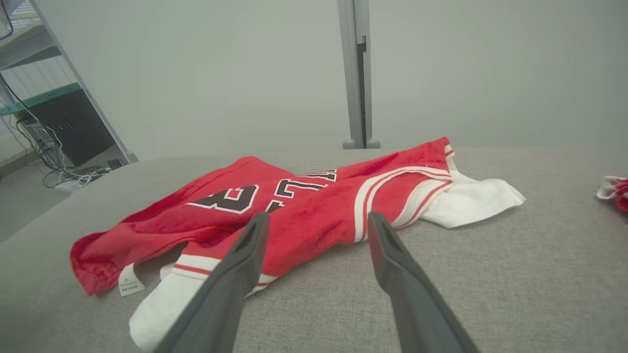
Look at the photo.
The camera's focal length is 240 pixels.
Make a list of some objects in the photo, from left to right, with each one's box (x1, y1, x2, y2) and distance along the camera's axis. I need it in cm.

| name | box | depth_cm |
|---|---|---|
| red and white cloth | [71, 138, 525, 350] | 22.0 |
| red and white jersey | [172, 139, 452, 290] | 22.0 |

